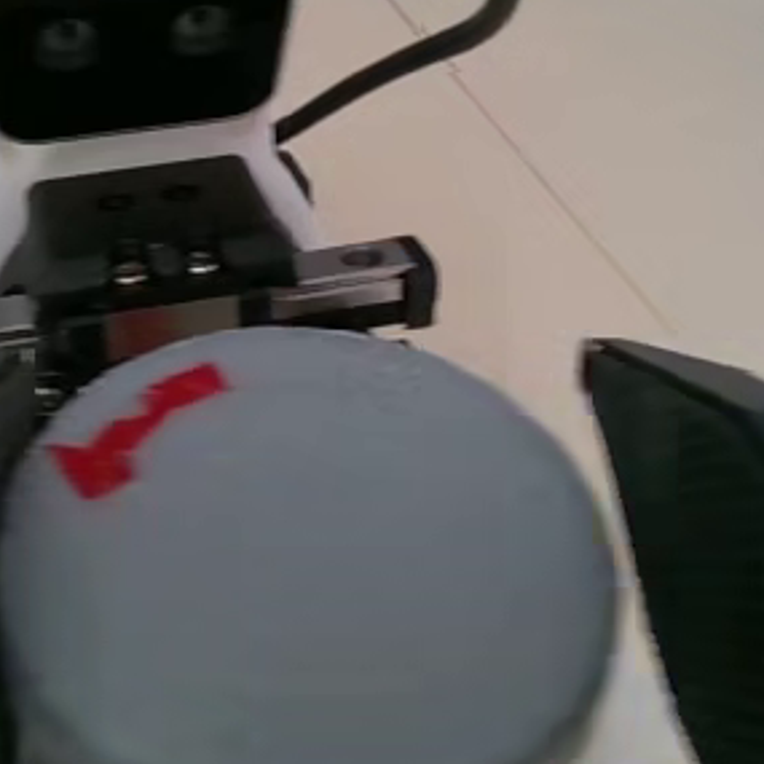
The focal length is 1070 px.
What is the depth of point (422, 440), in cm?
8.6
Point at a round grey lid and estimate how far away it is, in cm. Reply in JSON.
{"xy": [306, 575], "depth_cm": 7.6}
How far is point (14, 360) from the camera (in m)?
0.096
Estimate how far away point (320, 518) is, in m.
0.080
